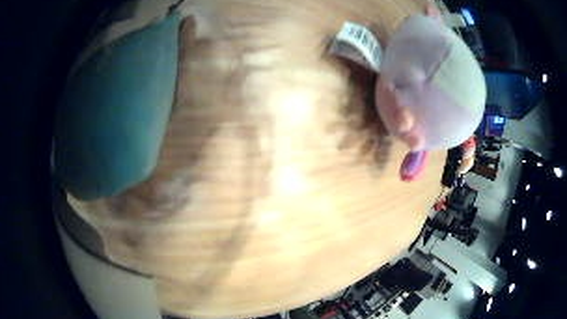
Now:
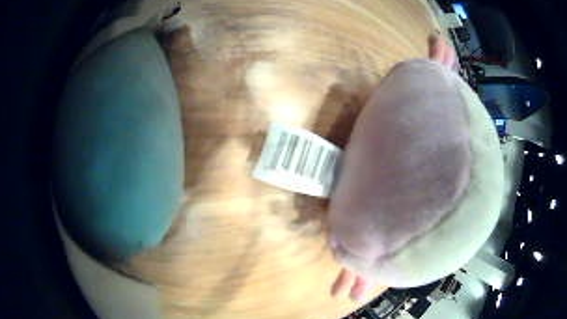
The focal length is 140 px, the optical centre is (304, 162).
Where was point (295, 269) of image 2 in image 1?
[337, 170]
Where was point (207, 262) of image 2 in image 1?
[256, 135]
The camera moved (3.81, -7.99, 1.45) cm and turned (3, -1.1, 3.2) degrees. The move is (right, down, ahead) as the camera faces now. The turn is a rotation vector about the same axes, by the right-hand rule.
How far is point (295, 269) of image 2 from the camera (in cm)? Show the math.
Same point in image 1: (337, 170)
Lens distortion: too large to triangulate
Depth by eye ~ 10.1 cm
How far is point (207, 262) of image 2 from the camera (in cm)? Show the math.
Same point in image 1: (256, 135)
Lens distortion: too large to triangulate
Depth by eye ~ 7.1 cm
